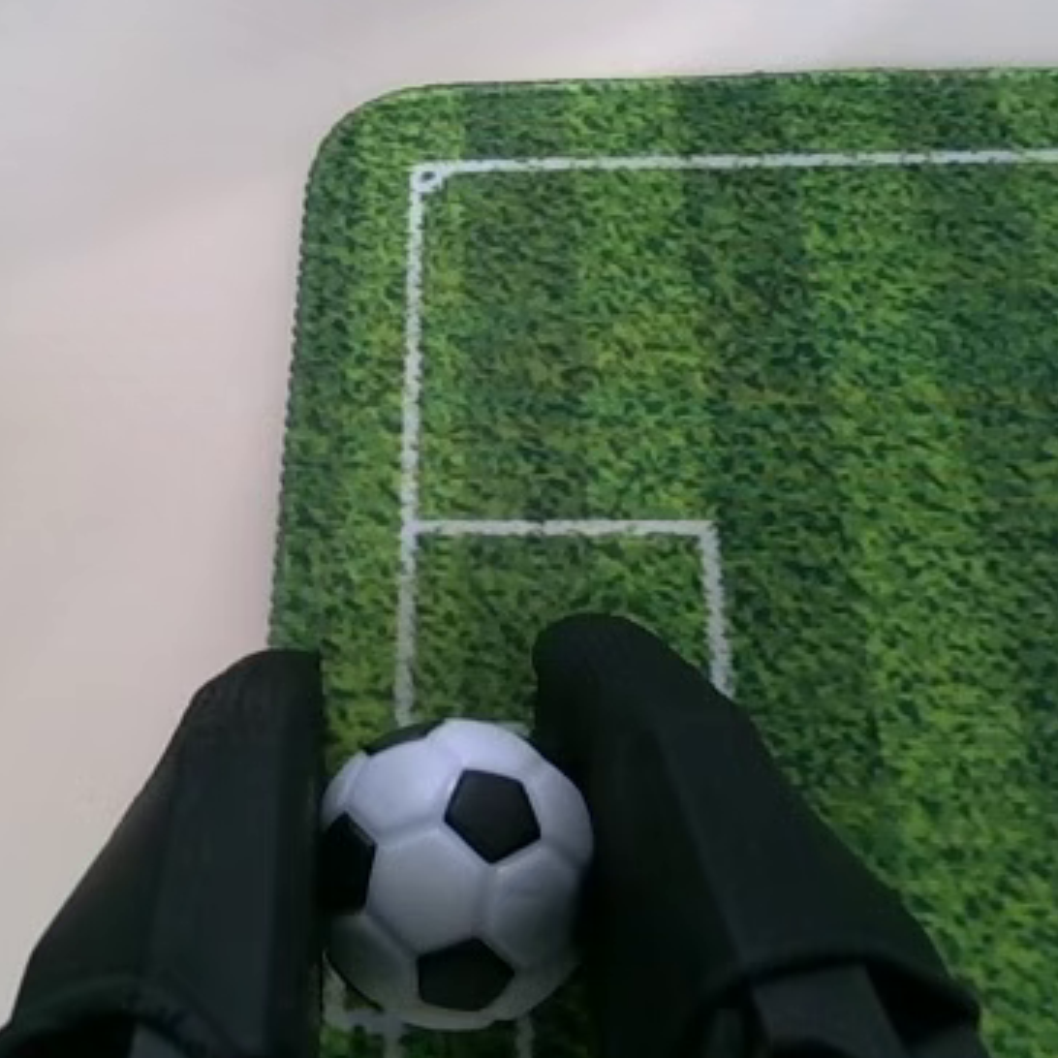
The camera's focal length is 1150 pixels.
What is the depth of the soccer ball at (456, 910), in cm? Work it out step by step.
True size: about 2.2 cm
Opposite edges: (456, 719), (456, 1030)
Size in pixels = 1030 - 719 = 311 px
Depth = focal length * true size / size in pixels = 1150 * 2.2 / 311 = 8.1 cm
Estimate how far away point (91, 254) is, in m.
0.134
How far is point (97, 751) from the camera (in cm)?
10.9
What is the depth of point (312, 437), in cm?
11.8
